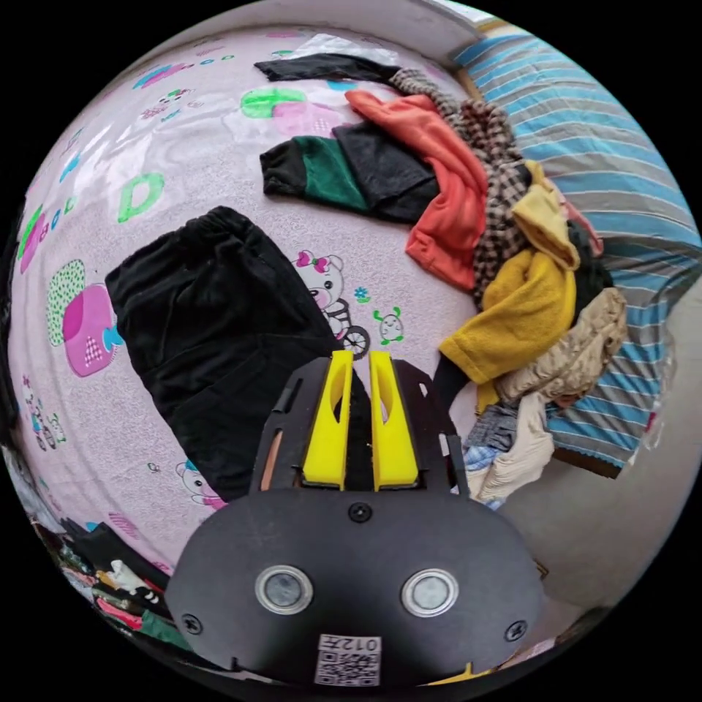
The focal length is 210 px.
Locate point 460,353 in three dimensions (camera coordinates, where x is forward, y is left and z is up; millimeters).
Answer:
(335, -186, 8)

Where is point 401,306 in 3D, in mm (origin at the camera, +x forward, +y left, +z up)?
(304, -71, 78)

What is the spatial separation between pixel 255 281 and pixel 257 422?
159mm

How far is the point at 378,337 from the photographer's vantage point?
0.961 feet

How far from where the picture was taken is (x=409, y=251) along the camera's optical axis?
292 millimetres

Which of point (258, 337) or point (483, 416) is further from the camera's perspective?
point (483, 416)

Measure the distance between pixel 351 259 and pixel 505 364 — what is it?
1.046 feet

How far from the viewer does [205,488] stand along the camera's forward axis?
0.659 feet

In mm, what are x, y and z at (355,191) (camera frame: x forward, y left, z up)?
(230, 0, 230)

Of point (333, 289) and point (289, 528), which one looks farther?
point (333, 289)

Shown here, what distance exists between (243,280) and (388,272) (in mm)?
198

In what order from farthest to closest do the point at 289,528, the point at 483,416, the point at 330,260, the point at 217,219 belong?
the point at 483,416 → the point at 330,260 → the point at 217,219 → the point at 289,528

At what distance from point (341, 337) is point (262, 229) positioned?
169mm

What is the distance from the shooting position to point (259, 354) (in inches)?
8.35

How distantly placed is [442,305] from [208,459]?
42.7 cm

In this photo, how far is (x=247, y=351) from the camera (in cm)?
20.5

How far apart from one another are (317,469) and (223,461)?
223 mm

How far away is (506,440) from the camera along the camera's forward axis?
418 millimetres

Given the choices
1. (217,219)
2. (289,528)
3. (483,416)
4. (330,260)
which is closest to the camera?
(289,528)

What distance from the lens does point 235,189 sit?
0.580 feet

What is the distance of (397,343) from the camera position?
12.20 inches

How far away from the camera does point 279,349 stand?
8.74 inches

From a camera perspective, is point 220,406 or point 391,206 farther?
point 391,206
